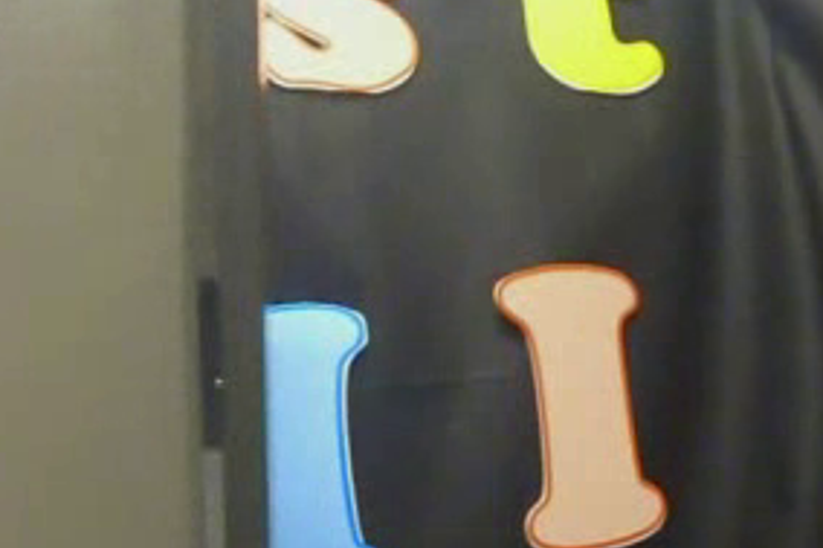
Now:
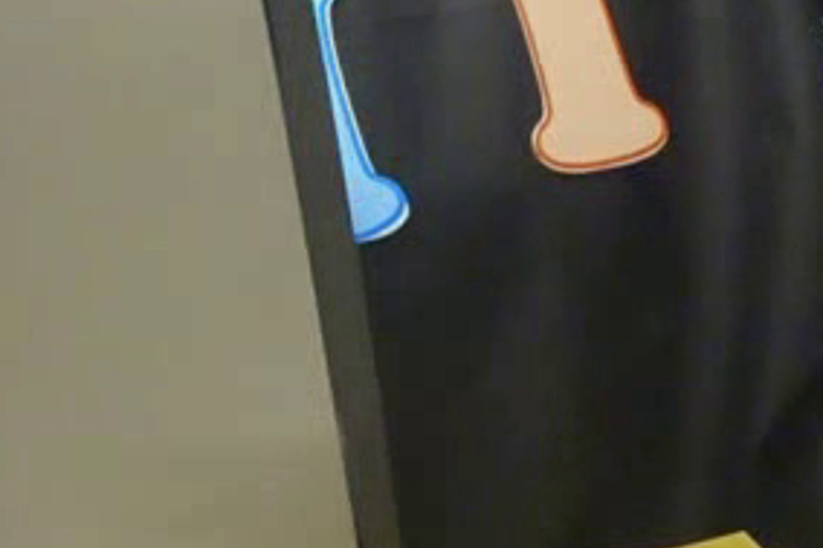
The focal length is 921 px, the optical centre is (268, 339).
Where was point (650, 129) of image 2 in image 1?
[649, 511]
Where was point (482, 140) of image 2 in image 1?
[475, 518]
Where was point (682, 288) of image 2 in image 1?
out of view
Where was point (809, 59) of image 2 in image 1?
out of view
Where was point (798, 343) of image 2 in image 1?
out of view
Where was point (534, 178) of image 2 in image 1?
out of view
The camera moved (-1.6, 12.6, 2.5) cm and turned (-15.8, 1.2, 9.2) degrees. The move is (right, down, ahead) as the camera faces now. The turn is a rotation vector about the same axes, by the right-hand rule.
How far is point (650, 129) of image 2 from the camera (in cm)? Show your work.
Match in image 1: (649, 511)
Lens distortion: too large to triangulate
Depth ≈ 87.9 cm
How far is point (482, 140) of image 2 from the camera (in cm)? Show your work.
Match in image 1: (475, 518)
Lens distortion: too large to triangulate
Depth ≈ 83.5 cm
